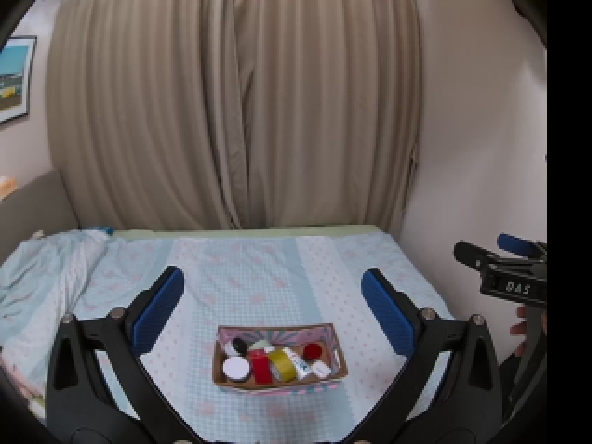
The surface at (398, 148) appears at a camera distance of 96.4 cm.
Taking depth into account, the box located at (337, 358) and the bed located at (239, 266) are 52.4 cm apart.
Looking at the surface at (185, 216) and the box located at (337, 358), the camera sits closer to the box located at (337, 358).
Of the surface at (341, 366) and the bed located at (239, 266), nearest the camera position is the surface at (341, 366).
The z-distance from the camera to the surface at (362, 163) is 97.8 cm.
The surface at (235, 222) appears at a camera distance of 107.6 cm.
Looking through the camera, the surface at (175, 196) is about 95.8 cm away.
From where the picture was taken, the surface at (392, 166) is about 102.7 cm away.
